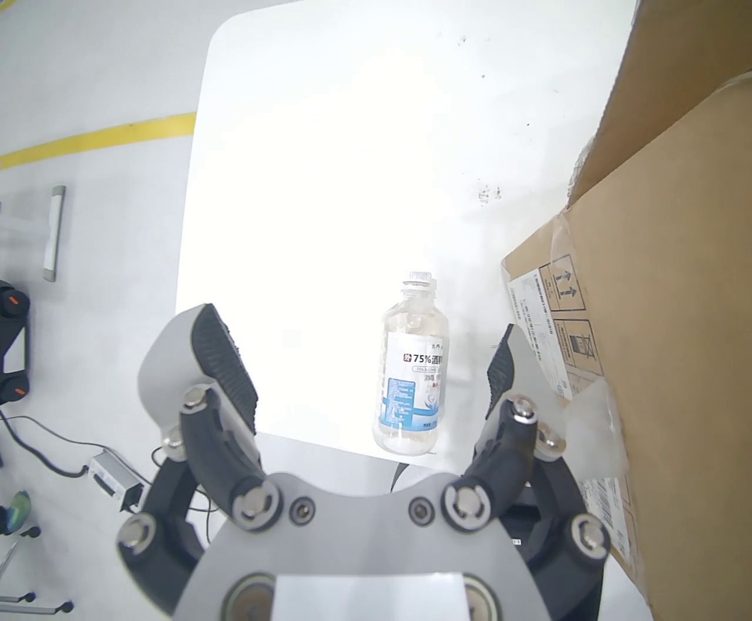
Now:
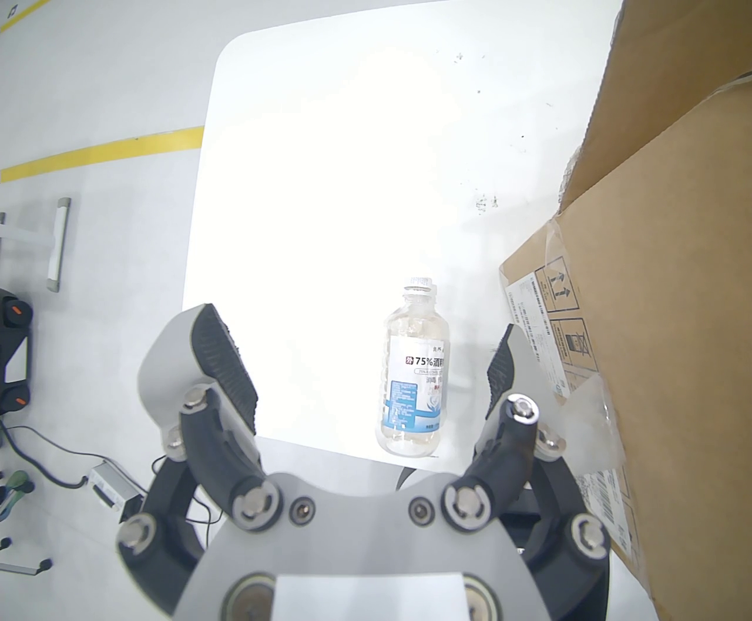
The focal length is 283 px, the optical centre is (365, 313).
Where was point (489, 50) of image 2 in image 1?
[493, 32]
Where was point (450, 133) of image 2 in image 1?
[452, 120]
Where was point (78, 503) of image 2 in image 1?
[79, 491]
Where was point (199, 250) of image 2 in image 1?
[192, 241]
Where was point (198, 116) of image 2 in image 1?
[190, 100]
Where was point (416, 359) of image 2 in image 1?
[414, 356]
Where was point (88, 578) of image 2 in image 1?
[90, 565]
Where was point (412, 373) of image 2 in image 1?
[409, 370]
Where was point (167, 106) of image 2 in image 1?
[161, 91]
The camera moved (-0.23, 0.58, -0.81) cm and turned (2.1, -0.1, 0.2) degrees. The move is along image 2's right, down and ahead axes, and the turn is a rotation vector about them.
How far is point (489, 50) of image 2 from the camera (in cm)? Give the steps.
Same point in image 1: (493, 32)
Lens distortion: too large to triangulate
Estimated depth: about 32.6 cm
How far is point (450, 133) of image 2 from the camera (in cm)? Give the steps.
Same point in image 1: (452, 120)
Lens distortion: small
Corrected for the turn = (452, 120) rotated by (-2.1, 0.1, -0.2) degrees = (450, 134)
Disparity in y = 134 - 133 = 1 px, too small to triangulate
Estimated depth: about 33.4 cm
